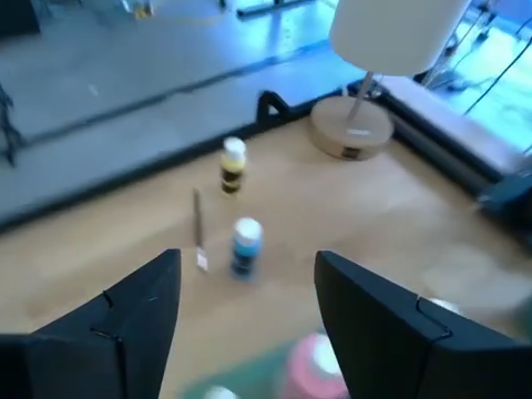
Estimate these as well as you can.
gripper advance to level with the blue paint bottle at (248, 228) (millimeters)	278
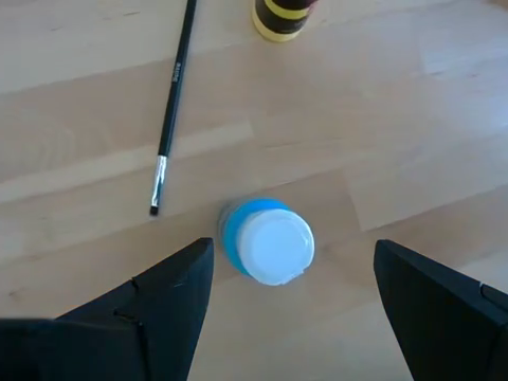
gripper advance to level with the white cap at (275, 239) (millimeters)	11
